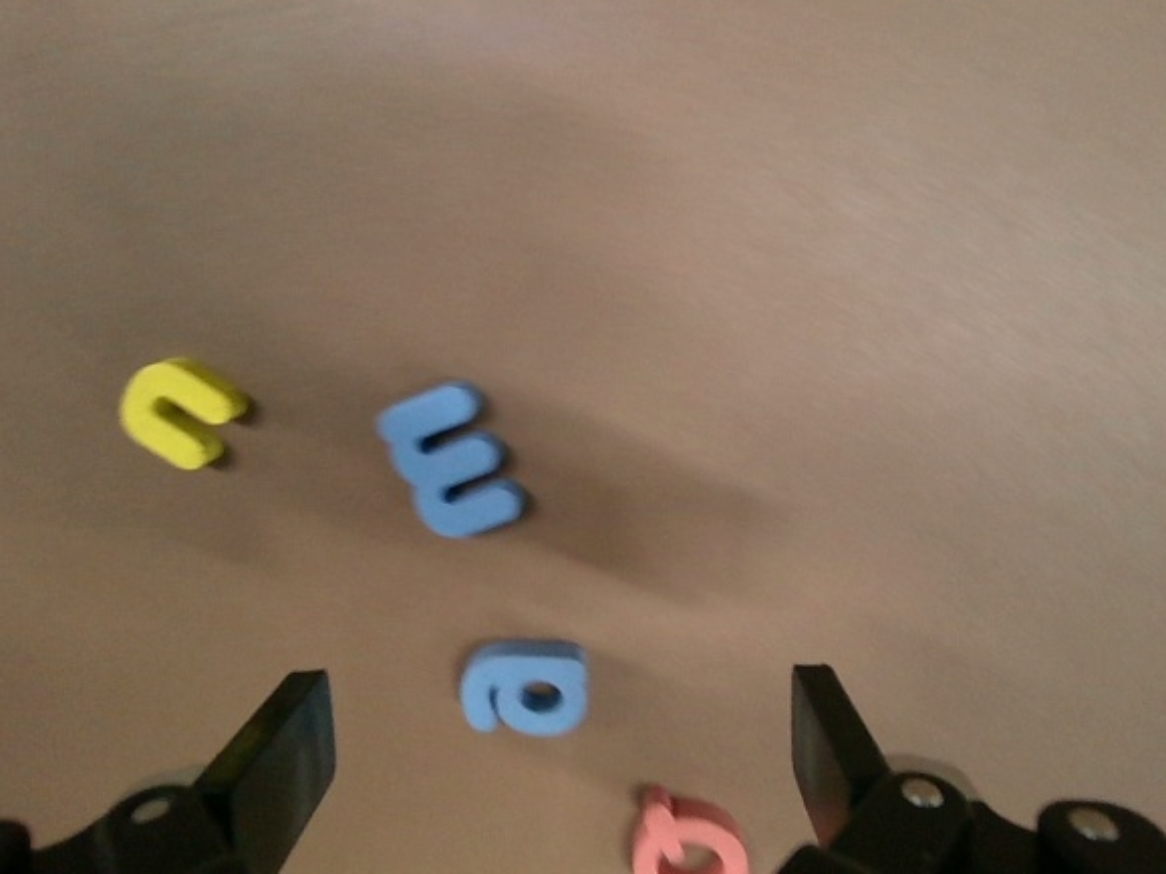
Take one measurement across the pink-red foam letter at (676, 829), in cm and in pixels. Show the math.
True size: about 2.9 cm
Edge pixels: (635, 829), (740, 829)
Apparent size = 740 - 635 = 105 px
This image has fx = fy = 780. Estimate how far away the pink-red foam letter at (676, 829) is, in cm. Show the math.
Distance = focal length * true size / apparent size = 780 * 2.9 / 105 = 21.5 cm
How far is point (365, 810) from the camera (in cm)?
22.4
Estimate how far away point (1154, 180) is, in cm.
17.4
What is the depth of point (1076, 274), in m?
0.180
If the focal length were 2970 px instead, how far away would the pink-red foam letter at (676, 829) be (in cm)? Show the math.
Distance = focal length * true size / apparent size = 2970 * 2.9 / 105 = 82.0 cm
